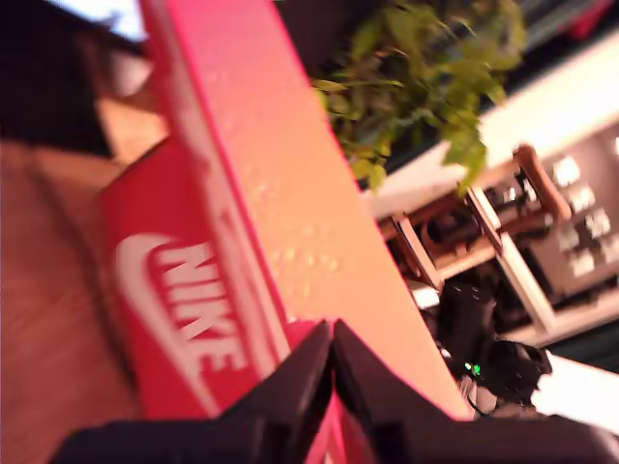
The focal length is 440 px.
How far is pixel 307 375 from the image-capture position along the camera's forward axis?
96 mm

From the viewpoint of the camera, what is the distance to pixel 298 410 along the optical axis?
0.082 metres

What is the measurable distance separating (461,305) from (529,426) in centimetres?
48.9

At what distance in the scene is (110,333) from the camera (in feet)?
1.196

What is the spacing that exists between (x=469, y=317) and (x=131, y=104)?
473mm

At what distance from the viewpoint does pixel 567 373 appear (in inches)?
20.23

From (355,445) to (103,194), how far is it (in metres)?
0.402

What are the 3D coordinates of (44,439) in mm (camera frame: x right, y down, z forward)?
(-182, 132, 290)

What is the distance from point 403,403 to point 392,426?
2.2 centimetres

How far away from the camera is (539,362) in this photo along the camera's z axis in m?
0.517

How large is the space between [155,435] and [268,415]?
28mm

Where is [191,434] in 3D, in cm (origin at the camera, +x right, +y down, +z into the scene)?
(-1.7, 2.5, 5.6)

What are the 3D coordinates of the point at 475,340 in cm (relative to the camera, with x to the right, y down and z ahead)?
(18.4, 11.9, 52.3)

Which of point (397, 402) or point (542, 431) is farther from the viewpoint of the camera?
point (397, 402)

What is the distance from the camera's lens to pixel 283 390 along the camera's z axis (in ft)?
0.294

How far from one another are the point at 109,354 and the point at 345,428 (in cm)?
31.0

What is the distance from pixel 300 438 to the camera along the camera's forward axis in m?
0.081

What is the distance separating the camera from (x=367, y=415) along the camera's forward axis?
0.080 metres

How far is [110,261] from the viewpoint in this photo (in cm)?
39.7
